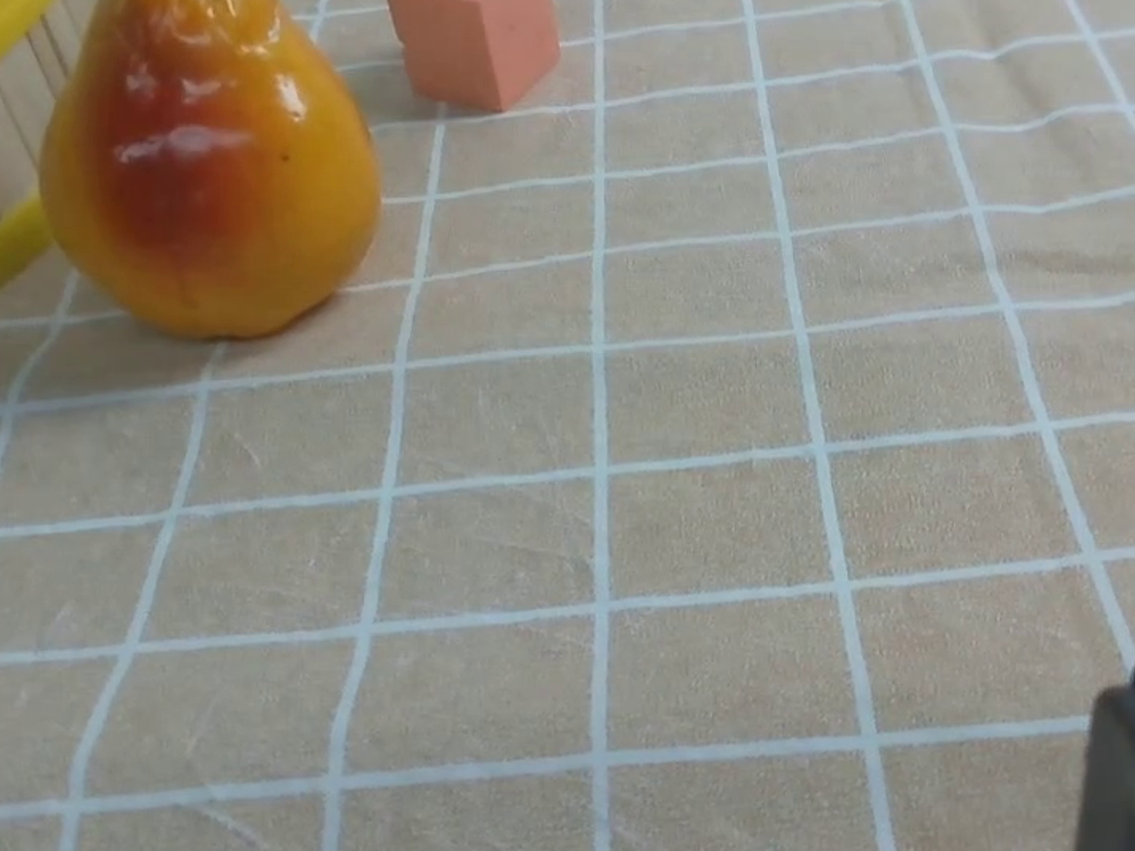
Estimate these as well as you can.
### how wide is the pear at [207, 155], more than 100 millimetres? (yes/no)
No.

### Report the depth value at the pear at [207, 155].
About 0.326 metres.

